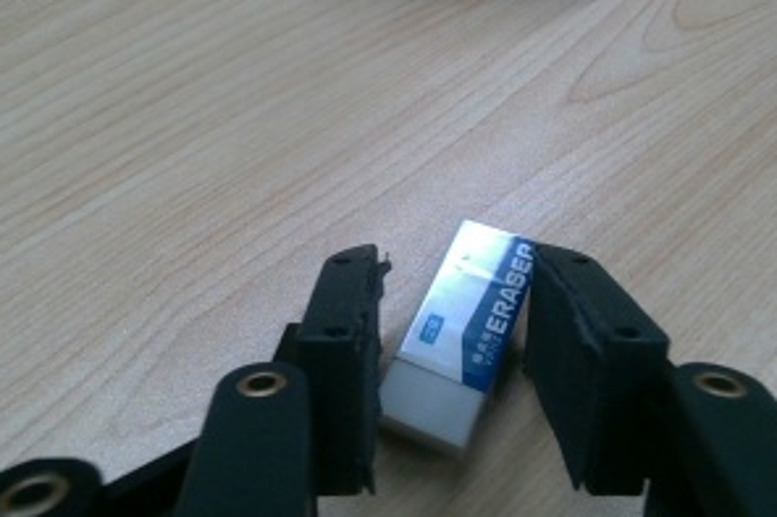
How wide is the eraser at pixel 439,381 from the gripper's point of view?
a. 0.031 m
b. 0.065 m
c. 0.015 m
c
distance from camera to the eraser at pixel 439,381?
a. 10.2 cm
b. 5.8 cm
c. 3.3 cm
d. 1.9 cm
a
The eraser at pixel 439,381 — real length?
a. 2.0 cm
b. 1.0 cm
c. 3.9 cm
c
